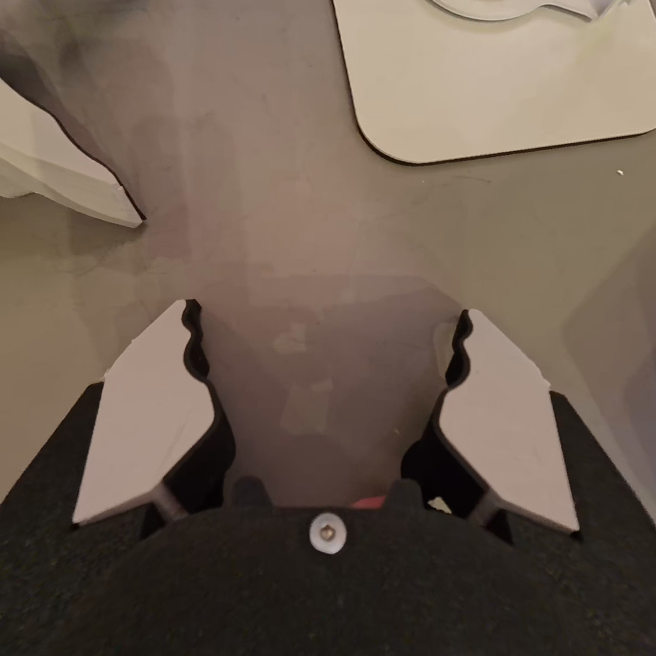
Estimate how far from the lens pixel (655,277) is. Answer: Estimated at 5.7 in.
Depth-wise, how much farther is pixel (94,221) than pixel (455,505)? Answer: That's about 2.9 in.
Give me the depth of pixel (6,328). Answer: It's roughly 5.3 in from the lens.
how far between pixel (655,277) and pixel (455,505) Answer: Roughly 6.4 in in a straight line.
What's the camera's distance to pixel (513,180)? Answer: Roughly 5.9 in.
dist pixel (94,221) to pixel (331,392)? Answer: About 5.4 in, straight-line.
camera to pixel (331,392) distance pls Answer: Looks like 5.3 in.
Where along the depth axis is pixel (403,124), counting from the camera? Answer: I'd estimate 5.9 in.
